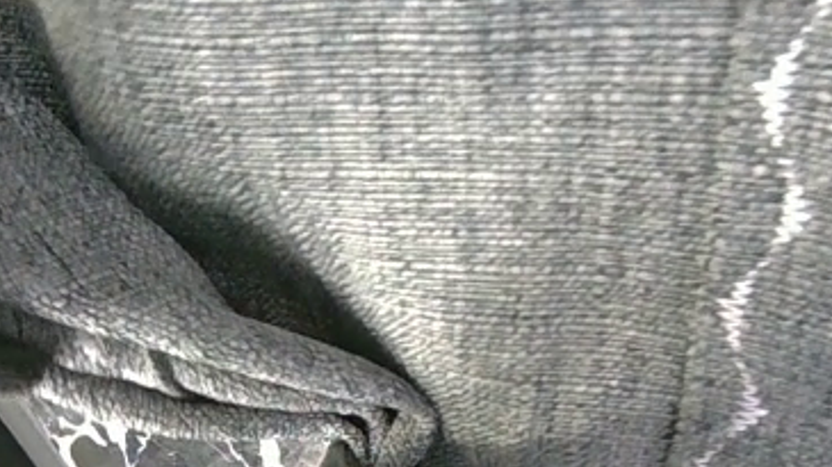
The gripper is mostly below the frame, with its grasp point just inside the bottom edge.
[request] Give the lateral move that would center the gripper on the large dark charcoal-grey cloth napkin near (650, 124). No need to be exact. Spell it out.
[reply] Three centimetres to the right
